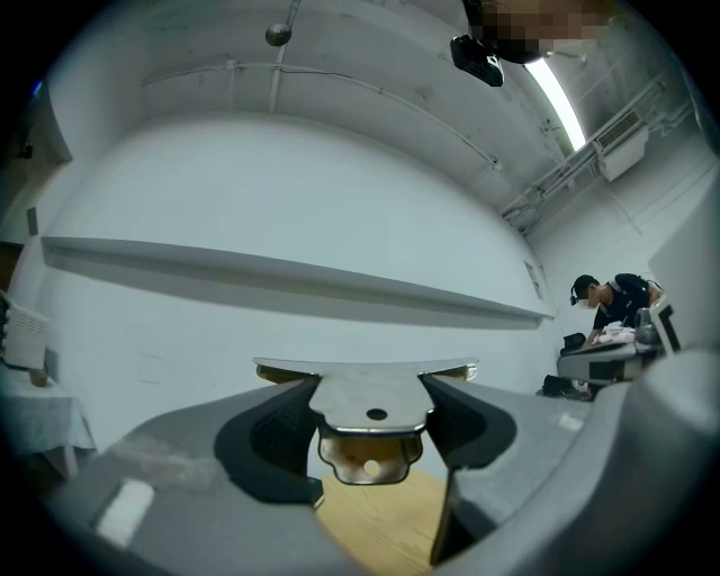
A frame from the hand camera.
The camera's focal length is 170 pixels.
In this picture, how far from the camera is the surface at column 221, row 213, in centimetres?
54.4 centimetres
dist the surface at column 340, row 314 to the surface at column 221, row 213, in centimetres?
67.8 centimetres
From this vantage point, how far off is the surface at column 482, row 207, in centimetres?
177.0 centimetres
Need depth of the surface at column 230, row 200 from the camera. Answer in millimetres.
579 millimetres
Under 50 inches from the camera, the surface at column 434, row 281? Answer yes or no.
Yes
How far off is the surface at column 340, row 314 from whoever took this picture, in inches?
29.5 inches
